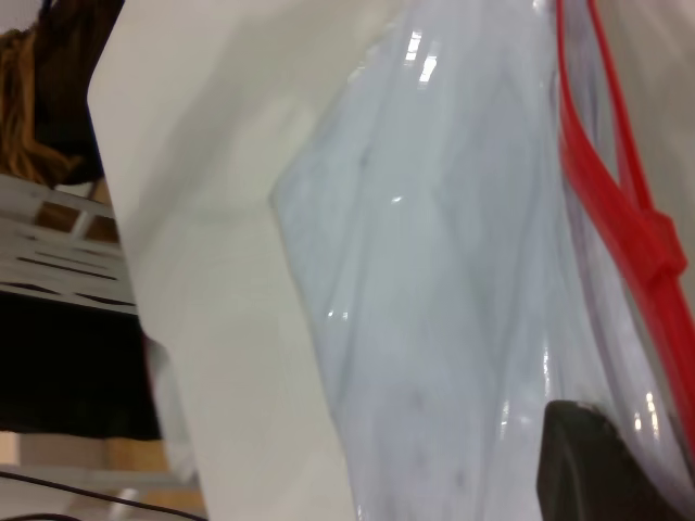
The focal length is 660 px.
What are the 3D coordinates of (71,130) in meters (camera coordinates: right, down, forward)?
(-0.791, -0.397, 1.948)

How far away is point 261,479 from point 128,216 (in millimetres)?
334

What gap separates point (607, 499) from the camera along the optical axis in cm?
9.1

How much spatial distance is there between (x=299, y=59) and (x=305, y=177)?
10.3 centimetres

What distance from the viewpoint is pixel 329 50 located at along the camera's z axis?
0.408 meters

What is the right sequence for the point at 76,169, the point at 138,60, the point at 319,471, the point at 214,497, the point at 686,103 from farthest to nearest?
the point at 76,169, the point at 138,60, the point at 214,497, the point at 319,471, the point at 686,103

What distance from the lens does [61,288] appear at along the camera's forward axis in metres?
1.135

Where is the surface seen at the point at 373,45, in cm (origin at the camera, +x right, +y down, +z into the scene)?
(1.8, -12.4, 37.2)

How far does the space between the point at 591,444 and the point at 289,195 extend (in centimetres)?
30.2

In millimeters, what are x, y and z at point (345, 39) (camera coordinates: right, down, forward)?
(3, -136, 397)

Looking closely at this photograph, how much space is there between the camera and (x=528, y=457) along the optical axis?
22.1 cm

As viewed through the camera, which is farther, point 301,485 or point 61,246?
point 61,246

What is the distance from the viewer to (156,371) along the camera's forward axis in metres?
1.126

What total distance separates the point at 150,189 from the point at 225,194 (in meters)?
0.143

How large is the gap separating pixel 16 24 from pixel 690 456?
2637mm

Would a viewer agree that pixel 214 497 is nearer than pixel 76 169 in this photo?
Yes

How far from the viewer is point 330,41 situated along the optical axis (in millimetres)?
409

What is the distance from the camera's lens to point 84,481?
36.74 inches

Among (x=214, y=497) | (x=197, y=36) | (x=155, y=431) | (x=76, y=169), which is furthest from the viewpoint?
(x=76, y=169)

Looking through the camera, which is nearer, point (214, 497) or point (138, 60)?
point (214, 497)

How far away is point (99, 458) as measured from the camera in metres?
1.035

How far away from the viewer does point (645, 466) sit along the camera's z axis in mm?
119

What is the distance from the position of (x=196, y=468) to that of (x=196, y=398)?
1.82 inches
